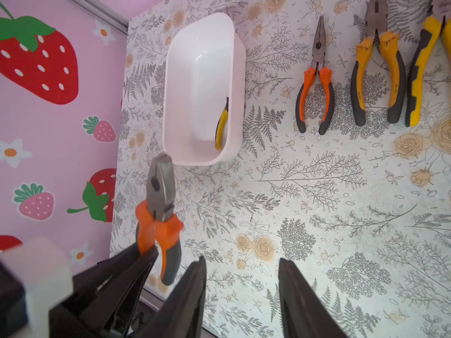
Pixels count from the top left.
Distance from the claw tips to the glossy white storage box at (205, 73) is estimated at 41.1 centimeters.
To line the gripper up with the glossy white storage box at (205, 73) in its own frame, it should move 8.0 centimeters left and 7.1 centimeters up.
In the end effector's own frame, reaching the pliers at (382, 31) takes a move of 18.4 centimeters right, 12.4 centimeters up and 23.3 centimeters forward.
